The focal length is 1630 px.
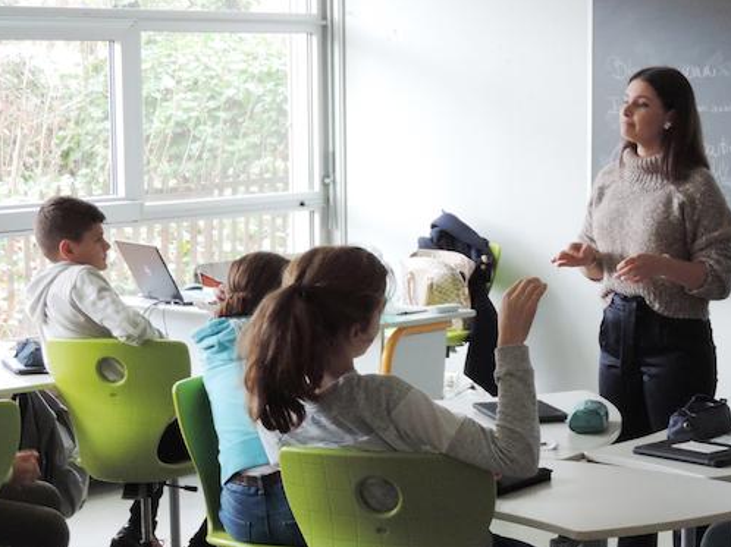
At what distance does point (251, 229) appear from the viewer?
7435 mm

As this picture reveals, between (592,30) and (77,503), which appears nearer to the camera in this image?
(77,503)

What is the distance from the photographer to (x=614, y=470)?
335 cm

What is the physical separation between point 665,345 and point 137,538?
1.54 m

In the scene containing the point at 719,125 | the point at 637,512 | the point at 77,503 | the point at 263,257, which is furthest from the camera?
the point at 719,125

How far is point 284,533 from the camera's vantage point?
346cm

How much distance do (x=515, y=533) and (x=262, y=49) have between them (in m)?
2.84

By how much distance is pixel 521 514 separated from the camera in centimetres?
301

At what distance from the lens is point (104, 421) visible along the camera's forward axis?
4359mm

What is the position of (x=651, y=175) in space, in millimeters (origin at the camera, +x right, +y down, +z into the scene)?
(737, -254, 4214)

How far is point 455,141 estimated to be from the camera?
709 centimetres

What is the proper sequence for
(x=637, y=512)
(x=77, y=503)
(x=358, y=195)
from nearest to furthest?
1. (x=637, y=512)
2. (x=77, y=503)
3. (x=358, y=195)

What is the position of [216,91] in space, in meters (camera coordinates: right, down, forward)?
(-0.66, -0.80, 7.24)

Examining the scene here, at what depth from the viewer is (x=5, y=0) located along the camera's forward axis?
20.8 feet

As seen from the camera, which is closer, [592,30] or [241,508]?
[241,508]

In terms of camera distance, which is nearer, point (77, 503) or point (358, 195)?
point (77, 503)

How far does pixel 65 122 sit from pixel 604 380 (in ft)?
10.1

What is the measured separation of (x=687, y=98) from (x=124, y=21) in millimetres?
3192

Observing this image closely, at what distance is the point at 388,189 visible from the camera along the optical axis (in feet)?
24.2

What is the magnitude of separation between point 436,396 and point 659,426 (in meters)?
1.68

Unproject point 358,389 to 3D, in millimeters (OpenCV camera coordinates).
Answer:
(-12, 211, 2965)

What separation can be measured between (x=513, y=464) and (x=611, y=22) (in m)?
3.90

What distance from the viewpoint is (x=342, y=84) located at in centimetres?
751
